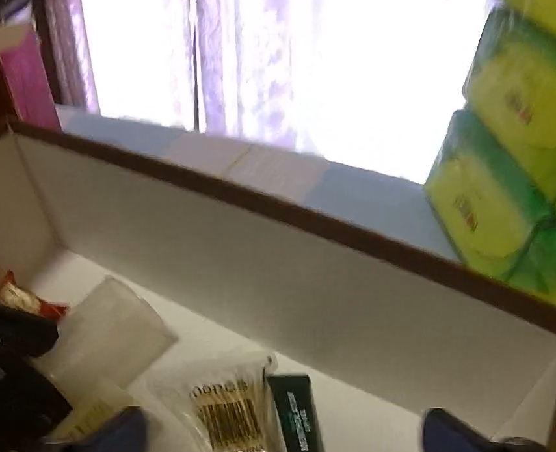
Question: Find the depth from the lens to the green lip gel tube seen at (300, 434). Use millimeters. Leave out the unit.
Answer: 223

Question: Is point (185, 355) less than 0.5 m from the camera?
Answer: Yes.

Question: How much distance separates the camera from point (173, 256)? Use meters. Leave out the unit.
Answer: 0.263

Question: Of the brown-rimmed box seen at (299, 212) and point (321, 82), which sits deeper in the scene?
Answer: point (321, 82)

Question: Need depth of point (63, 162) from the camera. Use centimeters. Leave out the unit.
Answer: 26.4

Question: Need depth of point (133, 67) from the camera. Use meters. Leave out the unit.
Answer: 1.342

